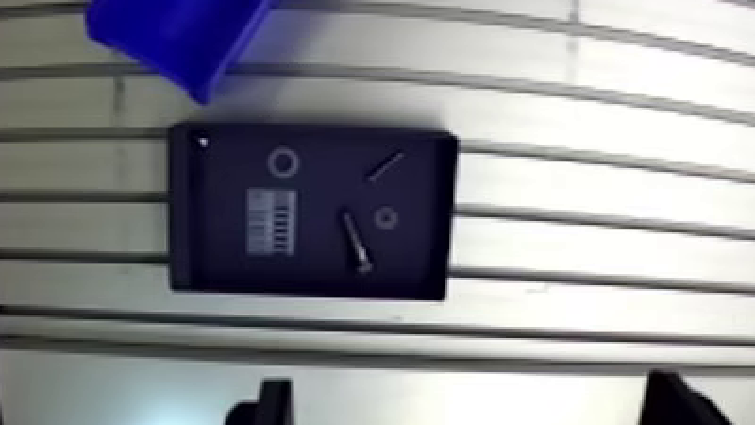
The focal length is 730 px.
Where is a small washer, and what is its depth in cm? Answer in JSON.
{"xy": [387, 214], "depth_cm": 54.7}
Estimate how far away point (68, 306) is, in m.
0.578
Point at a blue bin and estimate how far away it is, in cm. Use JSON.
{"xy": [193, 6], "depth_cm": 49.7}
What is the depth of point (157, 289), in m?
0.572
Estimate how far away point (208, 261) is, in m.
0.557
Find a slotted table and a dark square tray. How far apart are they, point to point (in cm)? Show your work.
Slotted table: pixel (644, 231), depth: about 56.0 cm
Dark square tray: pixel (212, 265), depth: about 55.8 cm
Difference in the image plane: about 35.2 cm
Depth difference = 56.0 - 55.8 = 0.2 cm
Straight-line distance = sqrt(difference in the image plane^2 + depth difference^2) = sqrt(35.2^2 + 0.2^2) = 35.2 cm
